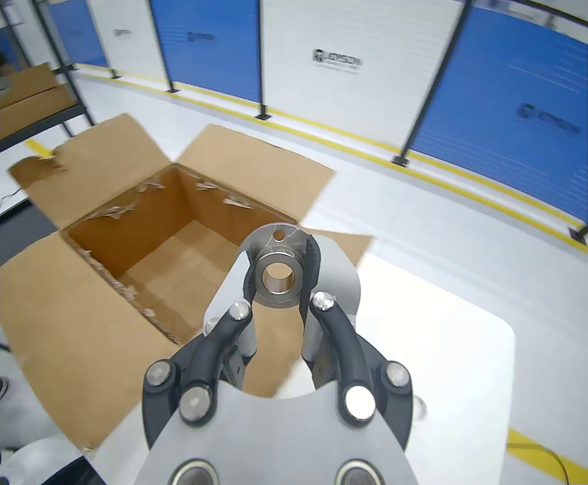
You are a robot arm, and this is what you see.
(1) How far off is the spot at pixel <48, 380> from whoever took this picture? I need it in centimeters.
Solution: 20.6
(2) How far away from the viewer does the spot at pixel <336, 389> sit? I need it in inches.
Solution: 2.4
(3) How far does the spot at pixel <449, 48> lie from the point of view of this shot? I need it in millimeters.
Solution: 1289
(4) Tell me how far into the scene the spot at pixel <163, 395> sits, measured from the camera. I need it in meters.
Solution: 0.063
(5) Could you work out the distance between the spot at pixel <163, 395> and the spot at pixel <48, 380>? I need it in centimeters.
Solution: 26.9
